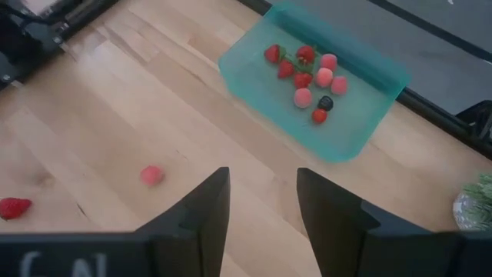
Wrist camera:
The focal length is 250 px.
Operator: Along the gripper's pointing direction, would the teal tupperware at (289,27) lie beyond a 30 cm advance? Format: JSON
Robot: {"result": true}
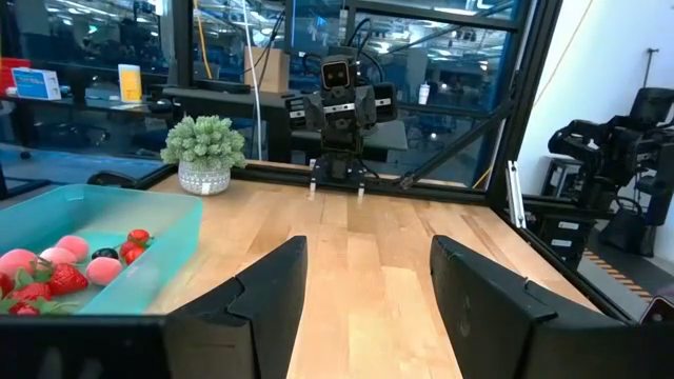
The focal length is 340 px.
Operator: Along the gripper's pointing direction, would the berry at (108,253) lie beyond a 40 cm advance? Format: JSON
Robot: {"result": false}
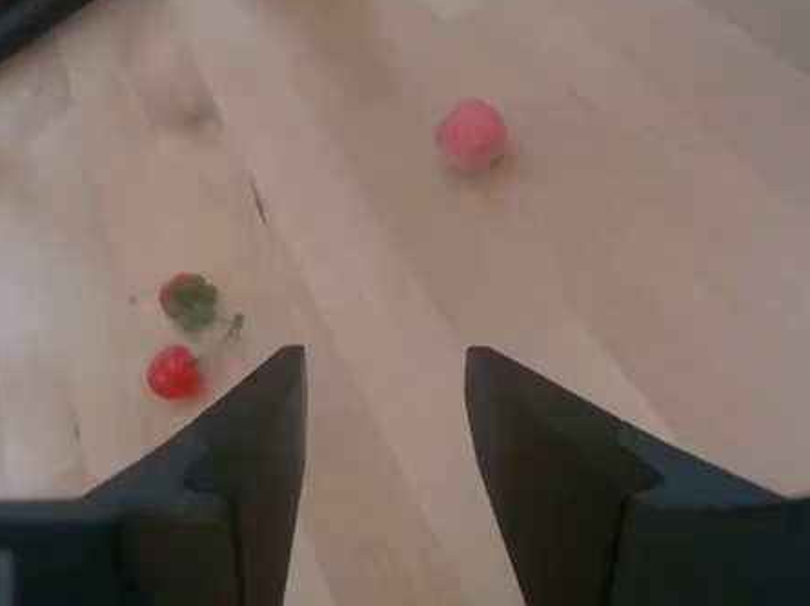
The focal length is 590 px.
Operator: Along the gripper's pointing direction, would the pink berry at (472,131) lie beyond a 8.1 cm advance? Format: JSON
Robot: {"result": true}
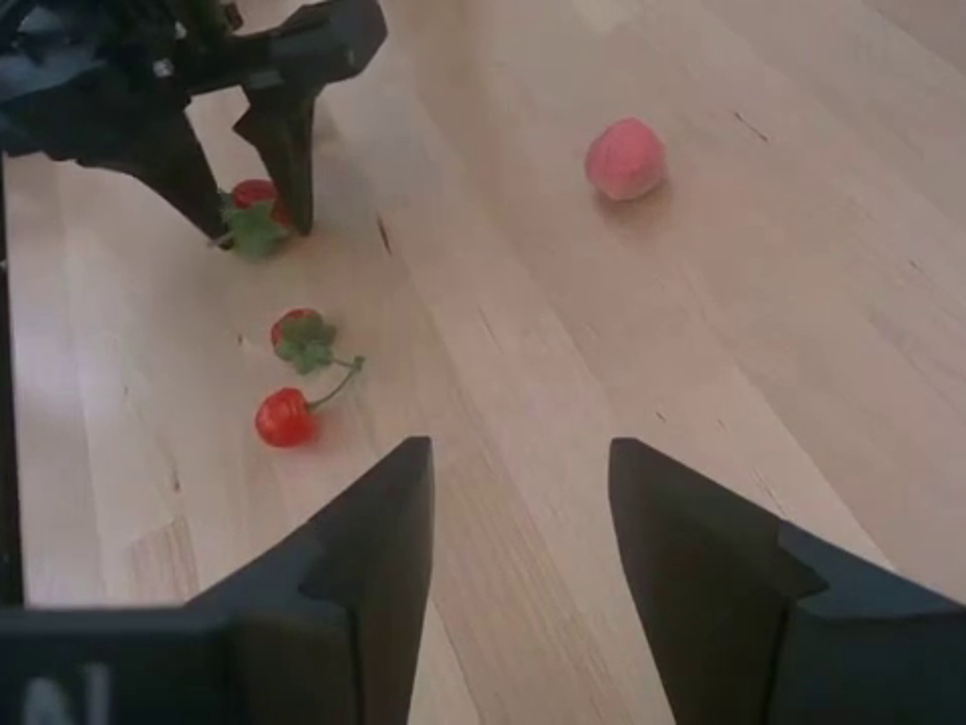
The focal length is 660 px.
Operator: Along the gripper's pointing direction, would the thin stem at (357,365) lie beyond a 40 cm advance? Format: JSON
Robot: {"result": false}
